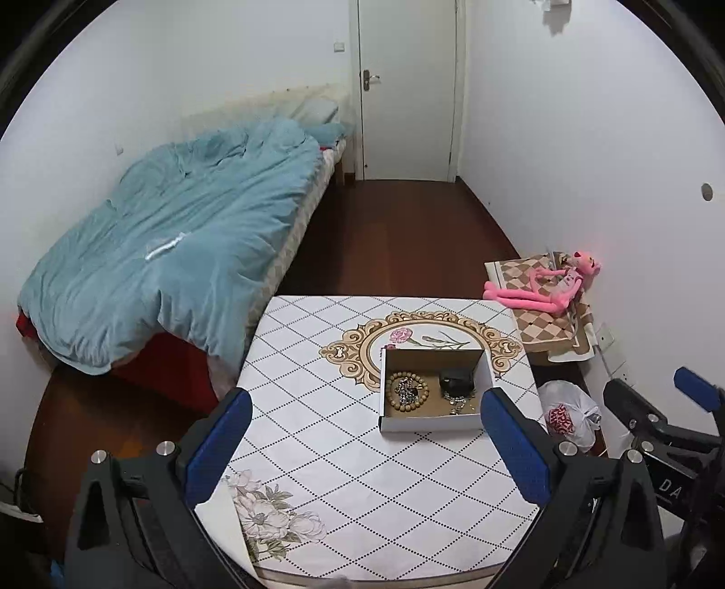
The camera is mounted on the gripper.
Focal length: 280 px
**i need the depth for the patterned table at (345, 471)**
37.0 centimeters.

**How much more distant from the viewpoint is the teal duvet at (172, 254) than the shallow white cardboard box at (431, 425)?**
9.8 centimeters.

**Which one is more in the foreground, the white door at (408, 91) or the pink plush toy at (560, 299)?**
The pink plush toy.

**If I'm looking through this camera, how far away is the dark wood floor at (390, 236)?**
168.0 centimeters.

**Find the depth of the white plastic bag at (567, 412).**
64.7 centimeters.

**depth check: pixel (560, 381) vs pixel (420, 267), which is farther**
Pixel (420, 267).

**Looking at this photo, what's the depth of pixel (388, 233)?**
170.0 centimeters.

**Need to know the nearer one: pixel (378, 108) or pixel (398, 186).**
Pixel (378, 108).

